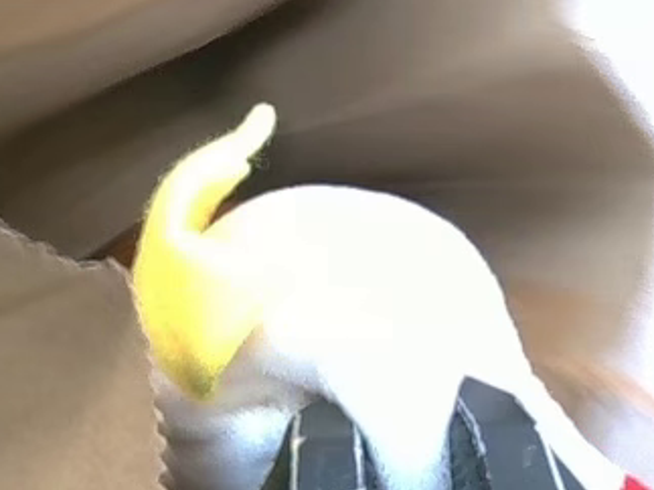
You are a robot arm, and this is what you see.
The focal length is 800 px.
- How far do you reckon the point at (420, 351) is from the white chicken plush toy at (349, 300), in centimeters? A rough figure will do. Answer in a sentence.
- Measured in 3D, the distance from the point at (420, 351) to the white chicken plush toy at (349, 300) is 1 cm.
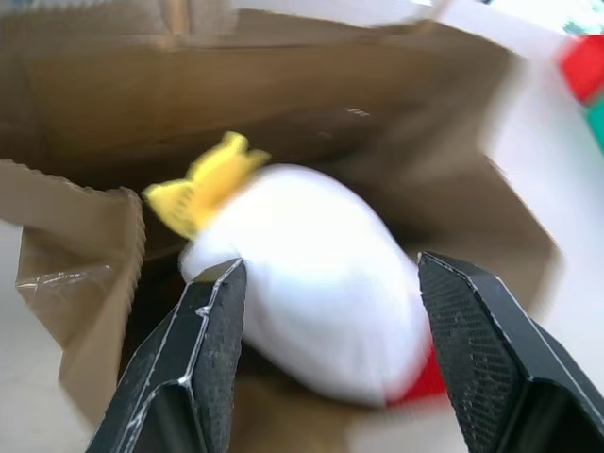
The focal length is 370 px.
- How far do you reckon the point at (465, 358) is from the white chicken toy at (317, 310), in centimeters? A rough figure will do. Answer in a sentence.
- Measured in 3D, the distance from the point at (465, 358) to the white chicken toy at (317, 310) is 4 cm.
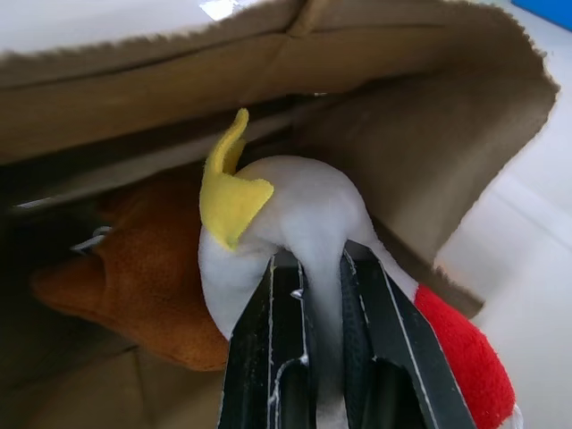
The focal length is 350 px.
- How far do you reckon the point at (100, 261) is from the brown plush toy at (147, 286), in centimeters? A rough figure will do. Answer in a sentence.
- Measured in 3D, the distance from the point at (100, 261) to the brown plush toy at (147, 286) is 2 cm.
